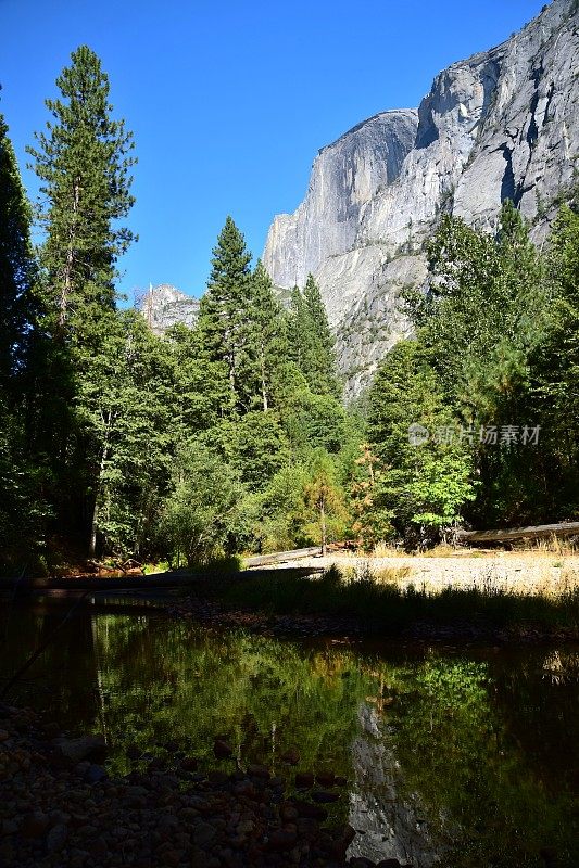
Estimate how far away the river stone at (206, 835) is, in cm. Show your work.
Edges: (203, 821), (203, 846)
Physical span ≈ 12.8 cm
Apparent span = 846 − 821 = 25 px
Focal length ≈ 560 px
Depth = focal length × physical span / apparent span = 560 × 12.8 / 25 = 286.7 cm
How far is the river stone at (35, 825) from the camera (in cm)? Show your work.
Edges: (22, 824), (48, 824)
Physical span ≈ 13.4 cm
Apparent span = 48 − 22 = 26 px
Depth = focal length × physical span / apparent span = 560 × 13.4 / 26 = 288.6 cm
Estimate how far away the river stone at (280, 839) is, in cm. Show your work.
Edges: (268, 839), (297, 839)
Physical span ≈ 15.1 cm
Apparent span = 297 − 268 = 29 px
Depth = focal length × physical span / apparent span = 560 × 15.1 / 29 = 291.6 cm
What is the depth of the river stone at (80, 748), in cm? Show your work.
Edges: (55, 750), (106, 746)
Physical span ≈ 38.0 cm
Apparent span = √((106 − 55)² + (750 − 746)²) = 51 px
Depth = focal length × physical span / apparent span = 560 × 38.0 / 51 = 417.3 cm
